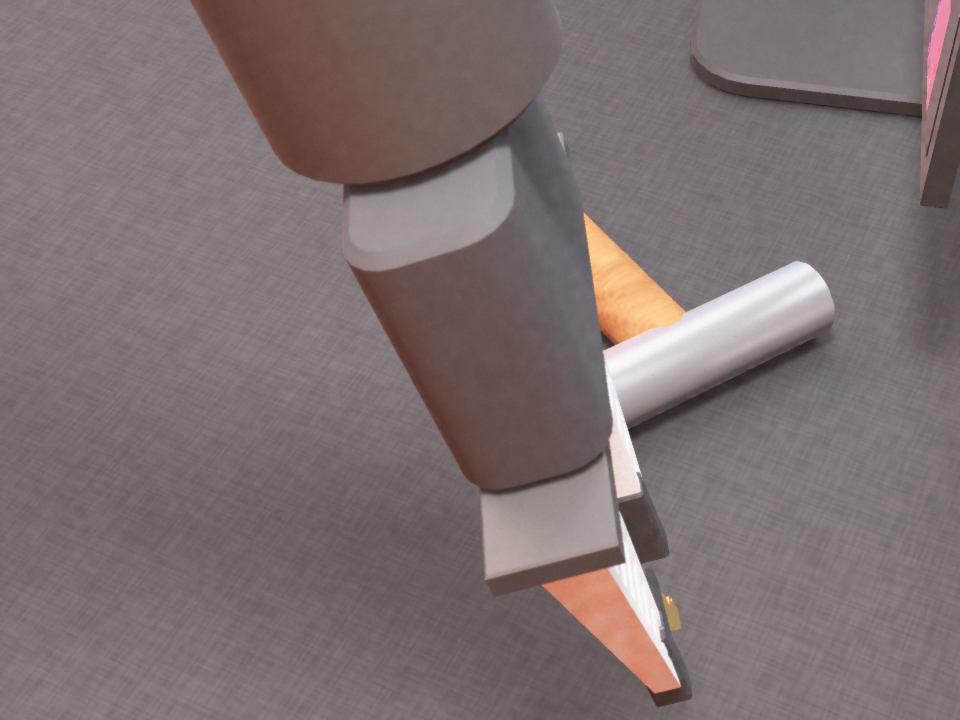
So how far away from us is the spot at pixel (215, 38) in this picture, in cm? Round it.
25
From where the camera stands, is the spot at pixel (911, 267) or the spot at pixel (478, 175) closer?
spot at pixel (478, 175)
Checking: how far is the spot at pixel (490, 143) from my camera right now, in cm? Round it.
26
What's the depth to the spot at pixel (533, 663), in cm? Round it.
48
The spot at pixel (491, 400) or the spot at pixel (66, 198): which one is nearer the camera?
spot at pixel (491, 400)
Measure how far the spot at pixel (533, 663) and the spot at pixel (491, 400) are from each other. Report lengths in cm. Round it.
22
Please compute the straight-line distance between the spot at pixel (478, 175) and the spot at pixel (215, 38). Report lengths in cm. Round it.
5
